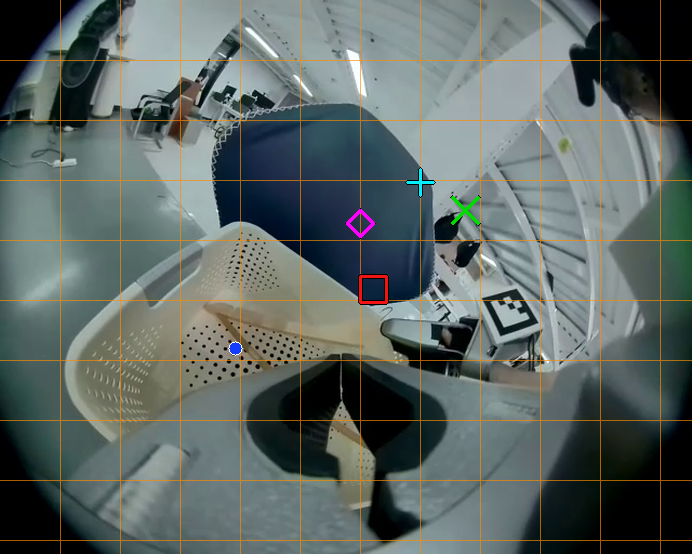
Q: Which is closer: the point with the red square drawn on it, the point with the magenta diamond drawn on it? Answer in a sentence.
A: Looking at the point with the red square drawn on it and the point with the magenta diamond drawn on it, the camera sits closer to the point with the magenta diamond drawn on it.
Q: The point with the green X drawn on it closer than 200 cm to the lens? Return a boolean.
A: true
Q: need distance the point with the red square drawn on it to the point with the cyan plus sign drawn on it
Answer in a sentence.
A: As the crow flies, the point with the red square drawn on it to the point with the cyan plus sign drawn on it is 25.3 cm.
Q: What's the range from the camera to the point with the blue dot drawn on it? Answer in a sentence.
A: In camera coordinates, the point with the blue dot drawn on it has a depth of 20.7 cm.
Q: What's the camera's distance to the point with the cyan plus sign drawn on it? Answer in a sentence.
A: Measured from the camera, the point with the cyan plus sign drawn on it is 29.6 cm away.
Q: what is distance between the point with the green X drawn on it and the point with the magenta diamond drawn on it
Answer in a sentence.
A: distance from the point with the green X drawn on it to the point with the magenta diamond drawn on it is roughly 114.6 cm
